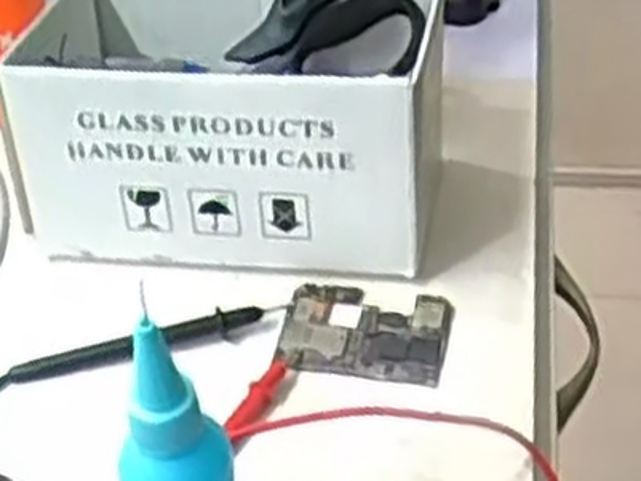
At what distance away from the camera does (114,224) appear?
527 mm

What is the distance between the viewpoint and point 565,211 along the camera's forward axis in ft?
5.679

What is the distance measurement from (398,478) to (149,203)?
16.5 centimetres

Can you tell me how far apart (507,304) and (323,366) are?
85 mm

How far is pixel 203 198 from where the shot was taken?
0.508 metres

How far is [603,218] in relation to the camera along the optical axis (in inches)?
68.57

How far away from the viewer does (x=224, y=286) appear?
21.09 inches

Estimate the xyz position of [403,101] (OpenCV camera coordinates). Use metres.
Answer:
(0.032, -0.053, 0.457)

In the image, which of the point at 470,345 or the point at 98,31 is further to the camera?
the point at 98,31

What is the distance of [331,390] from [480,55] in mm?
246

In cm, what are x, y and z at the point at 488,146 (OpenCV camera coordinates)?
(8.2, -4.6, 58.7)

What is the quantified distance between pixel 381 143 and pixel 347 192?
0.030 metres

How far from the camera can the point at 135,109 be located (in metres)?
0.487

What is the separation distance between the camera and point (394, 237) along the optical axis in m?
0.503

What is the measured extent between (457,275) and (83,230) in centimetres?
16.8

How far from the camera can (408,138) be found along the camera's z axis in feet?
1.531

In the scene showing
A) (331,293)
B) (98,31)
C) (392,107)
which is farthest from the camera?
(98,31)

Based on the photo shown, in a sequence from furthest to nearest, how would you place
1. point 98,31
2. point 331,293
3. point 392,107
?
point 98,31 → point 331,293 → point 392,107

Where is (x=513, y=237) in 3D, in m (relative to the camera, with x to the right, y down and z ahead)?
(0.085, -0.002, 0.530)

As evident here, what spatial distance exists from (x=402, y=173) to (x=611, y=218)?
1322mm

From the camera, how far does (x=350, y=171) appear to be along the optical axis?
48.4 centimetres

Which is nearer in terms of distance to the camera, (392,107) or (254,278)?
(392,107)

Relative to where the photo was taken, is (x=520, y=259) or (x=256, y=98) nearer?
(x=256, y=98)
